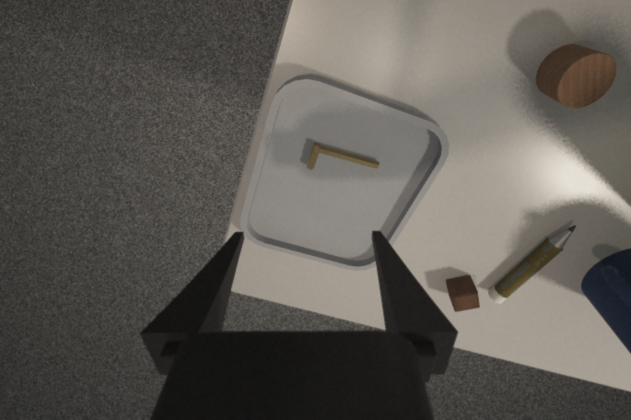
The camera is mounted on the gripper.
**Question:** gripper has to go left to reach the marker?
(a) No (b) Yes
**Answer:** a

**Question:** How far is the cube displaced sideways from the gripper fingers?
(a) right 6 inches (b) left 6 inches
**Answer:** a

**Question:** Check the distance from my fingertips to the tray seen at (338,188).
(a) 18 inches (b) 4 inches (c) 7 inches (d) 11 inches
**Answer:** b

